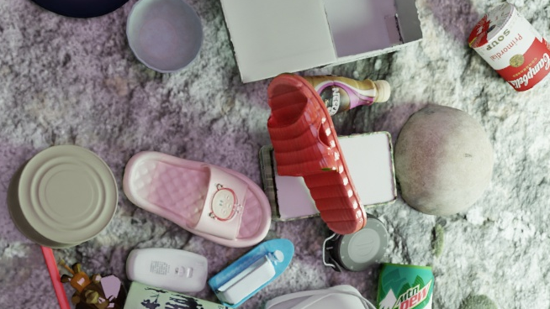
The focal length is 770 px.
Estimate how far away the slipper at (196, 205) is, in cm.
106.9
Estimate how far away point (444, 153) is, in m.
1.171
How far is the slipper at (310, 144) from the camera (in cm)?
104.9
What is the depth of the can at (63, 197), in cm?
98.4
